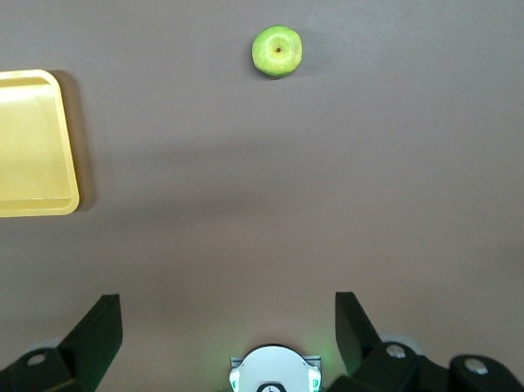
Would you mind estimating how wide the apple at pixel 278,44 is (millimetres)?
75 mm

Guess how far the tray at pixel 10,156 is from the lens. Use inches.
26.9 in

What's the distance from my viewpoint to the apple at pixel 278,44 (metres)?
0.546 m

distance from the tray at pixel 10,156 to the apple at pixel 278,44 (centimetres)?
54.1 cm

